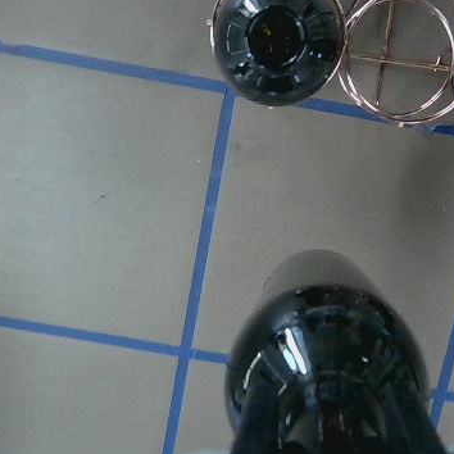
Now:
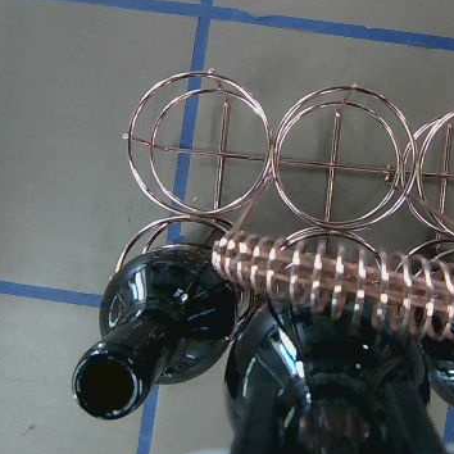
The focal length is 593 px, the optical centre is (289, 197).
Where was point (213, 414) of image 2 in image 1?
[274, 188]
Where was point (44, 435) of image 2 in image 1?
[115, 203]
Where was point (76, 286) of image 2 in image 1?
[145, 61]
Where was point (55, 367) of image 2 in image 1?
[125, 139]
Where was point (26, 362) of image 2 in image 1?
[97, 134]
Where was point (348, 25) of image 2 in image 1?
out of view
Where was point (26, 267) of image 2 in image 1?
[95, 40]
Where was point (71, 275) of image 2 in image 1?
[140, 49]
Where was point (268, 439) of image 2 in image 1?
on the gripper
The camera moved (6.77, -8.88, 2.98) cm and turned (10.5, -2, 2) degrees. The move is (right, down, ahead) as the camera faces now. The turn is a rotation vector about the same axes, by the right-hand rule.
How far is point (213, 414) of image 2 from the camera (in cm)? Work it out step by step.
Same point in image 1: (274, 188)
Lens distortion: small
Corrected for the turn = (274, 188) rotated by (-10.5, 2, -2) degrees = (296, 298)
Disparity in y = 298 - 414 = -116 px
Pixels from centre = 298 - 197 = 101 px
Depth = (focal length · move down - pixels from centre · move ahead) / disparity = (593 · (-8.88) - 101 · 2.98) / (-116) = (-5265.84 - 300.98) / (-116) = -5566.82 / (-116) = 48.0 cm
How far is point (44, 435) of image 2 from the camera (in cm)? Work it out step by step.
Same point in image 1: (115, 203)
Lens distortion: small
Corrected for the turn = (115, 203) rotated by (-10.5, 2, -2) degrees = (136, 318)
Disparity in y = 318 - 435 = -117 px
Pixels from centre = 318 - 197 = 121 px
Depth = (focal length · move down - pixels from centre · move ahead) / disparity = (593 · (-8.88) - 121 · 2.98) / (-117) = (-5265.84 - 360.58) / (-117) = -5626.42 / (-117) = 48.1 cm
